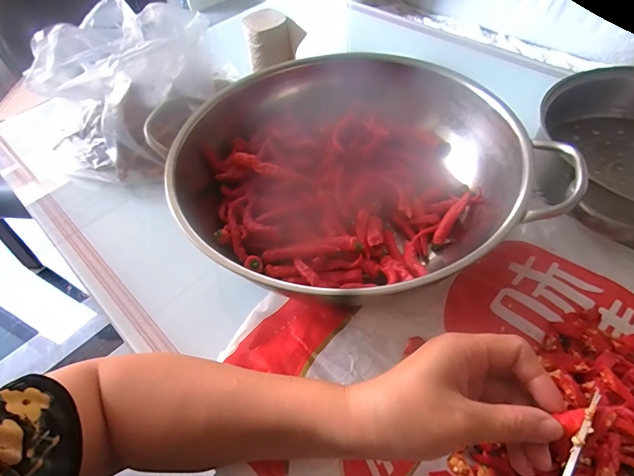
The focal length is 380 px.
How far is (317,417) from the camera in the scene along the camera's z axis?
0.242 m

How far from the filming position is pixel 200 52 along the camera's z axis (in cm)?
43.7

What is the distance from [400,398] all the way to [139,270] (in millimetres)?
574

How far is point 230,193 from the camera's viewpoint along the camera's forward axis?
463 millimetres

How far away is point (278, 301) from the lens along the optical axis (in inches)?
15.12

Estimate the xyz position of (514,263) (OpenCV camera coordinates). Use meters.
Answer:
(0.201, 0.026, 0.389)

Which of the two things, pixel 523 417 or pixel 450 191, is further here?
pixel 450 191

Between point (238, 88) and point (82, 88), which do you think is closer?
point (82, 88)

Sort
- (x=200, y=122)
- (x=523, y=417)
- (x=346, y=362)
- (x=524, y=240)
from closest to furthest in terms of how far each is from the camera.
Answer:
(x=523, y=417), (x=346, y=362), (x=524, y=240), (x=200, y=122)

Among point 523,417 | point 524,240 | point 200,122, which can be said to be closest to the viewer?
point 523,417

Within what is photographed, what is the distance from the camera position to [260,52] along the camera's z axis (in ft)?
1.816

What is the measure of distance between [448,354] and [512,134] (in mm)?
274

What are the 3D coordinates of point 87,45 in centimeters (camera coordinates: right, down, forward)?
(-24.8, -20.9, 41.5)

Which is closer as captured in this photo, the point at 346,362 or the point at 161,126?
the point at 346,362

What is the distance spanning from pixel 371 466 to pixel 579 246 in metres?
0.306

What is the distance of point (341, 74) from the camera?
0.519 m

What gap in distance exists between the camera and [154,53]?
411 millimetres

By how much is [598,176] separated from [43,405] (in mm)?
612

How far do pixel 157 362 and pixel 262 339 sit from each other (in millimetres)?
95

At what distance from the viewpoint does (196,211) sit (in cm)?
46.6

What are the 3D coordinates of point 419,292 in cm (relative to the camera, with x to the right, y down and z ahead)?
(10.2, 5.5, 38.2)

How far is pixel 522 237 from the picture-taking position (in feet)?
1.351

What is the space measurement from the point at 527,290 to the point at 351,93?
327 mm
